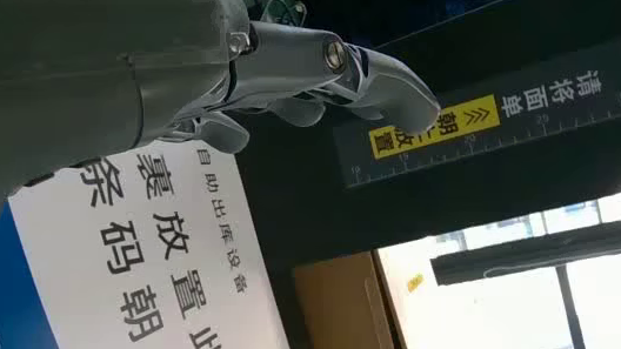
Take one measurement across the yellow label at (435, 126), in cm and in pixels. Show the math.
True span ≈ 8.9 cm
Opposite edges: (371, 144), (496, 109)
Span in the image = √((496 - 371)² + (144 - 109)²) = 130 px
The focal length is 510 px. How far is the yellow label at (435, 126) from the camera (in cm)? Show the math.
Distance = focal length · true span / span in the image = 510 · 8.9 / 130 = 34.9 cm
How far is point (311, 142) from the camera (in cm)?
39.5
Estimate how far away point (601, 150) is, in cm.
32.4
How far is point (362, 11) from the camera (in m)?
1.057
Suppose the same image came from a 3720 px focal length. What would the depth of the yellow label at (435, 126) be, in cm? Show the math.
Distance = focal length · true span / span in the image = 3720 · 8.9 / 130 = 254.7 cm
